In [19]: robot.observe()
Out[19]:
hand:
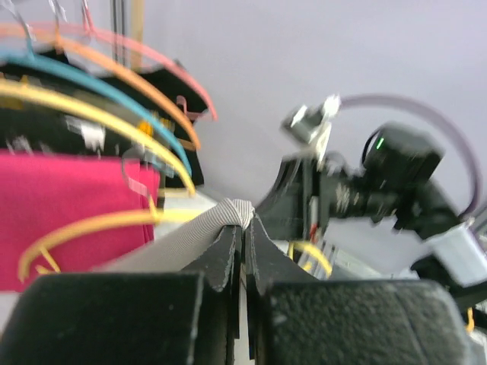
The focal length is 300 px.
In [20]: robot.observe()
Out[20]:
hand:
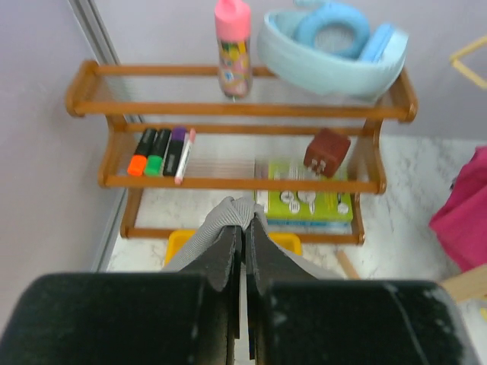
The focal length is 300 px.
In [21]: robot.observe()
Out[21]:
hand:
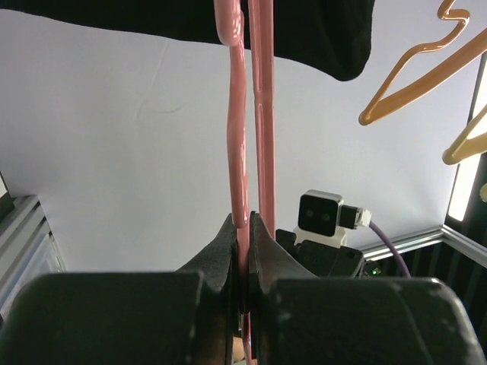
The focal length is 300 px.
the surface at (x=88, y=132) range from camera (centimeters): 47.7
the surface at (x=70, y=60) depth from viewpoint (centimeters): 43.1
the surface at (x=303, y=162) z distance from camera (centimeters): 62.2
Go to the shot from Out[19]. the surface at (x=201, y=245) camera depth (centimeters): 13.5
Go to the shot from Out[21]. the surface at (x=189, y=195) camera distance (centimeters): 57.5
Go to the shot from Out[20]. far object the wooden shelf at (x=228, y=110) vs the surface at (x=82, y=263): surface at (x=82, y=263)
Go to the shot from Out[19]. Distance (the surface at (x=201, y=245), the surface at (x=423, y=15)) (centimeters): 59.4
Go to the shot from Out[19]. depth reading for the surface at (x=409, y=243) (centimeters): 77.7
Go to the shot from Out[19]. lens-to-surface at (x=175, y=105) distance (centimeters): 52.8
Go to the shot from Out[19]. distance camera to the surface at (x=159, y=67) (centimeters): 51.6
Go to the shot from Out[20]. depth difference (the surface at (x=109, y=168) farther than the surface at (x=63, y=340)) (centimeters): 49.6
